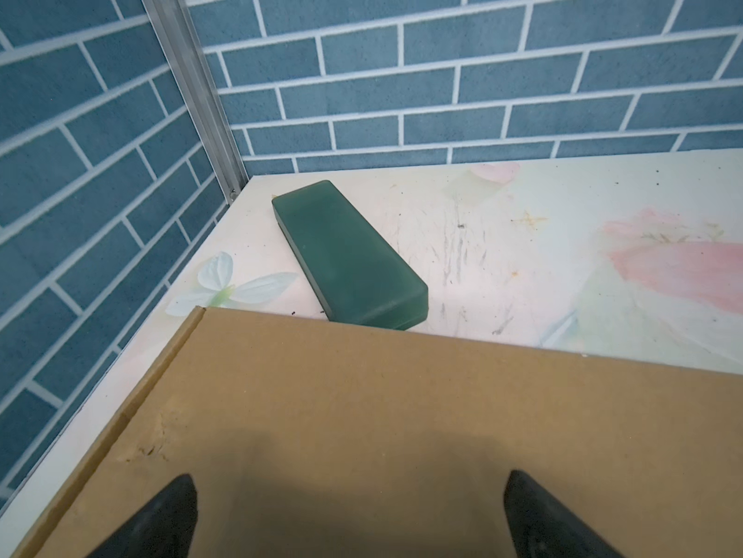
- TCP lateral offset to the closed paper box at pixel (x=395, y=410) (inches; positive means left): -0.9
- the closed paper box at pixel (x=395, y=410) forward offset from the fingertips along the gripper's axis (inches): 1.5
